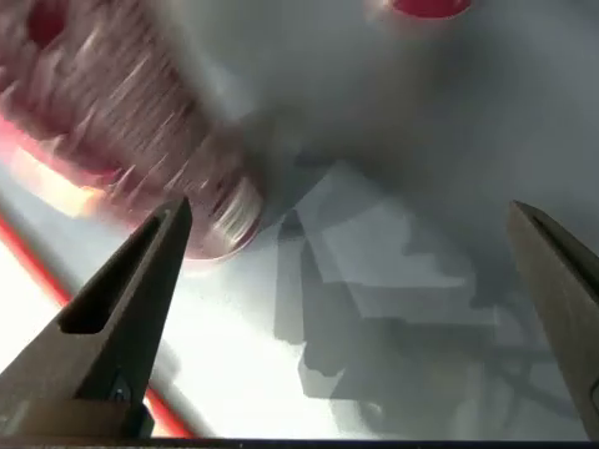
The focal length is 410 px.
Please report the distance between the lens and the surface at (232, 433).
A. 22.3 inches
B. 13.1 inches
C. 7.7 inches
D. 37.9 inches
C
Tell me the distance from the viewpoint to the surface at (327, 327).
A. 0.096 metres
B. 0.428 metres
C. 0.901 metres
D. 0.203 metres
D
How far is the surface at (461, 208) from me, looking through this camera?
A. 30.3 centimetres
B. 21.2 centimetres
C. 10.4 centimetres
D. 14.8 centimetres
B
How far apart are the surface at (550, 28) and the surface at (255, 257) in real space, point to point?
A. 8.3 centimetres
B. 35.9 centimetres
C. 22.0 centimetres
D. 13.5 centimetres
C
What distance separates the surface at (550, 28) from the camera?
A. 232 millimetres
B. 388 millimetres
A
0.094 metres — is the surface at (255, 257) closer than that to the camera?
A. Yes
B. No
B
